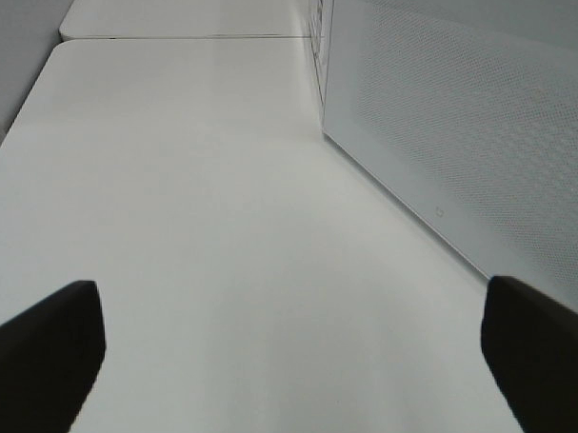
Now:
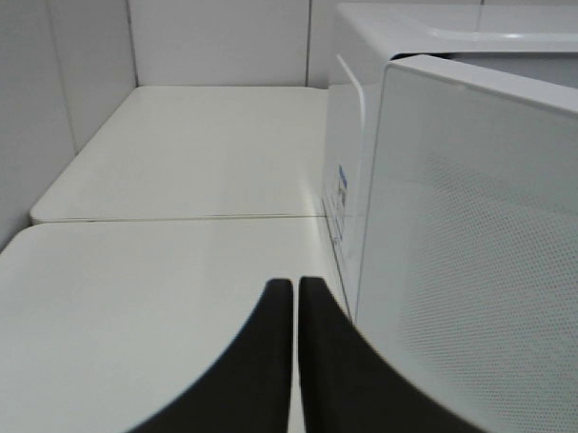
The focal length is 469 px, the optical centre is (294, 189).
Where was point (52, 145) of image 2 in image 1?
out of view
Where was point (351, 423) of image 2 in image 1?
on the gripper
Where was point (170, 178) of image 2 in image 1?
[175, 2]
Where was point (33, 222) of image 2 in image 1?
[64, 38]
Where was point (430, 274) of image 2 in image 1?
[370, 62]
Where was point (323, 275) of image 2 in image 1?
[306, 83]
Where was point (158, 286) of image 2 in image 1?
[176, 89]
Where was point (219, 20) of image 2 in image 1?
out of view
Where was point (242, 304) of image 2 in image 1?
[242, 102]
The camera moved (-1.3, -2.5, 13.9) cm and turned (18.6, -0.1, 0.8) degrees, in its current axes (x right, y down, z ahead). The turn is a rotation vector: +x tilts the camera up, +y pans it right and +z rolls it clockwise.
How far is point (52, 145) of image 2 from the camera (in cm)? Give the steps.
In image 1: out of view, so can't triangulate
Estimated depth ≈ 67.6 cm
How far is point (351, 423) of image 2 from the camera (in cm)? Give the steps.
In image 1: it moves with the camera, so can't triangulate
Estimated depth ≈ 6.1 cm
